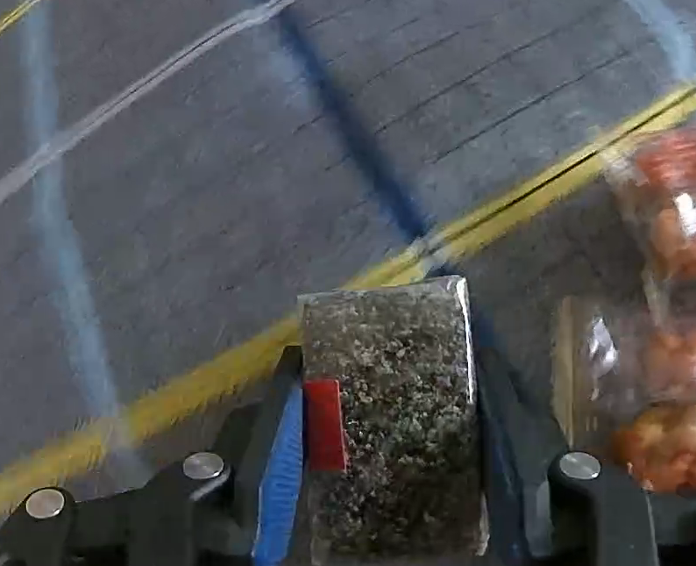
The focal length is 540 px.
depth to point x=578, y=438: 114 mm.
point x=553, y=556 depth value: 66 mm.
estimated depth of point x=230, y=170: 156 mm.
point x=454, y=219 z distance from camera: 138 mm.
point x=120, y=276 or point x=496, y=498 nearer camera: Point x=496, y=498.
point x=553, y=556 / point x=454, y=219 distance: 91 mm.
